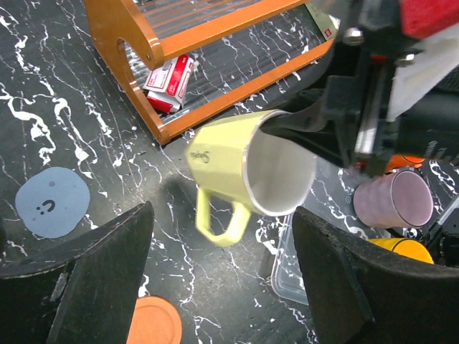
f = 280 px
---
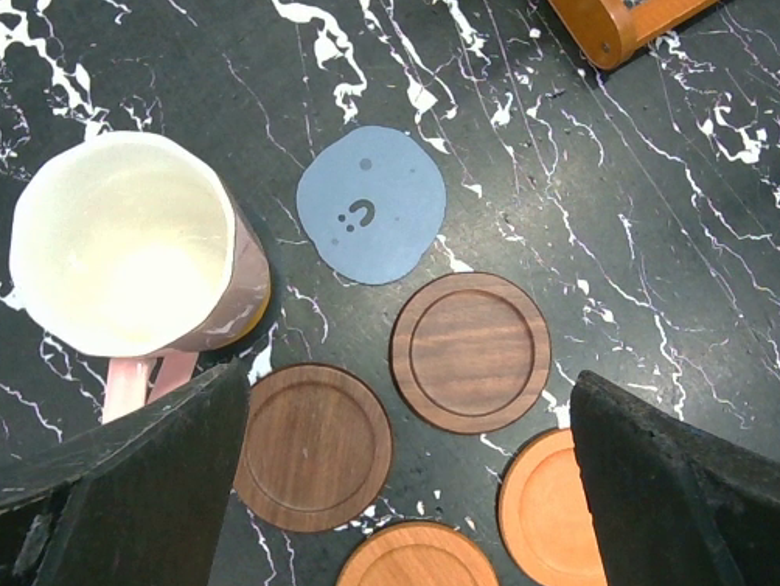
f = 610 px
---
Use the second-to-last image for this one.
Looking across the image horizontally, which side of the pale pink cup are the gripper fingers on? left
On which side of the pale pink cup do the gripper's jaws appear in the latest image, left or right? right
